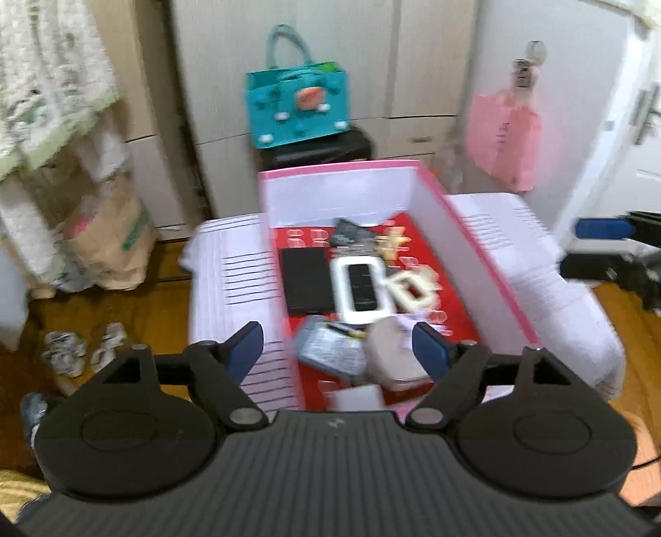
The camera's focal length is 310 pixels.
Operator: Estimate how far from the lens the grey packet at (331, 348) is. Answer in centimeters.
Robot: 31.5 cm.
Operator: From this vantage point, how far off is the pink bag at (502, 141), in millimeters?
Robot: 882 mm.
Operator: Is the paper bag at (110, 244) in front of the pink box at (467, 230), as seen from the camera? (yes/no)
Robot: No.
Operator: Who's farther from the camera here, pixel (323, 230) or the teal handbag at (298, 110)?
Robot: The teal handbag at (298, 110).
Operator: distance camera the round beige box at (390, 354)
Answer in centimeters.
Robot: 27.2 cm.
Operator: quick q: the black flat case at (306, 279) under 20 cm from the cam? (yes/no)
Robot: No.
